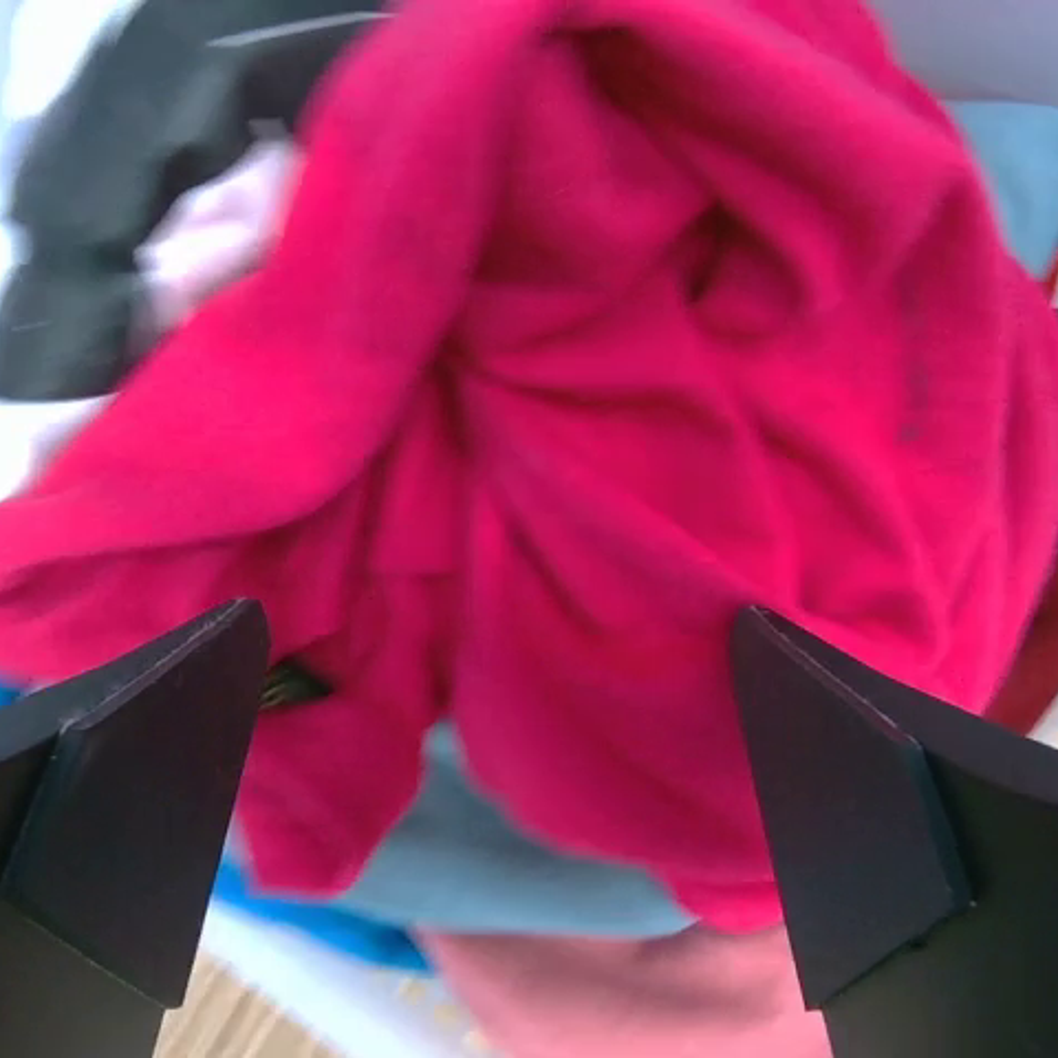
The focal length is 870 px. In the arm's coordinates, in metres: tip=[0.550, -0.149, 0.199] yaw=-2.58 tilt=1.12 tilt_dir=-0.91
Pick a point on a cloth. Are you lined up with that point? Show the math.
Cloth: pixel (428, 439)
Going straight down, the gripper lands at: (496, 634)
Gap right in the image ≈ -0.010 m
Gap up in the image ≈ 0.032 m
Image right, in the arm's axes = (cos(yaw), sin(yaw)) = (cos(-2.58), sin(-2.58)) = (-0.846, -0.533)
Image up, in the arm's axes = (-sin(yaw), cos(yaw)) = (0.533, -0.846)
Move = gap right * image right + gap up * image up = -0.010 * (-0.846, -0.533) + 0.032 * (0.533, -0.846) = (0.026, -0.022) m
Target = tip + move = (0.550, -0.149) + (0.026, -0.022) = (0.576, -0.171) m
Distance to move = sqrt(0.026^2 + (-0.022)^2) = 0.034 m
Lined up (within 0.02 m)? 0.034 >= 0.02, so no
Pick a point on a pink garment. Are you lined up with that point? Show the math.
Pink garment: pixel (697, 992)
Going straight down, the gripper lands at: (496, 634)
Gap right in the image ≈ 0.033 m
Gap up in the image ≈ -0.077 m
Image right, in the arm's axes = (cos(yaw), sin(yaw)) = (cos(-2.58), sin(-2.58)) = (-0.846, -0.533)
Image up, in the arm's axes = (-sin(yaw), cos(yaw)) = (0.533, -0.846)
Move = gap right * image right + gap up * image up = 0.033 * (-0.846, -0.533) + (-0.077) * (0.533, -0.846) = (-0.069, 0.048) m
Target = tip + move = (0.550, -0.149) + (-0.069, 0.048) = (0.481, -0.101) m
Distance to move = sqrt((-0.069)^2 + 0.048^2) = 0.084 m
Lined up (within 0.02 m)? 0.084 >= 0.02, so no
